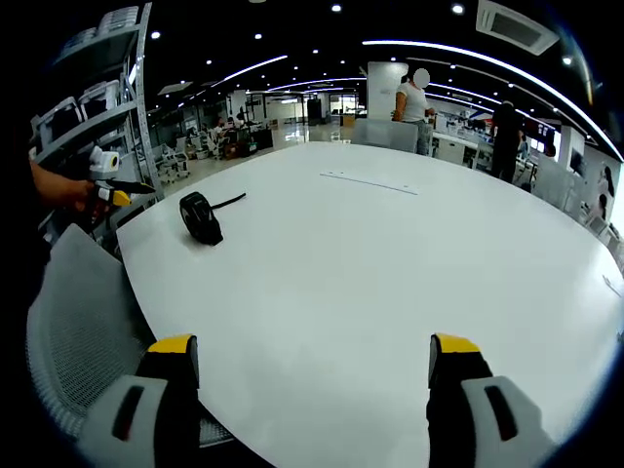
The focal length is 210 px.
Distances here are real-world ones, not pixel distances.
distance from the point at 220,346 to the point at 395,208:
41.4 cm
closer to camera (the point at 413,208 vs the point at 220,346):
the point at 220,346
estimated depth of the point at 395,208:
42.7 cm
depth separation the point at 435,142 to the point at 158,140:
195.9 cm
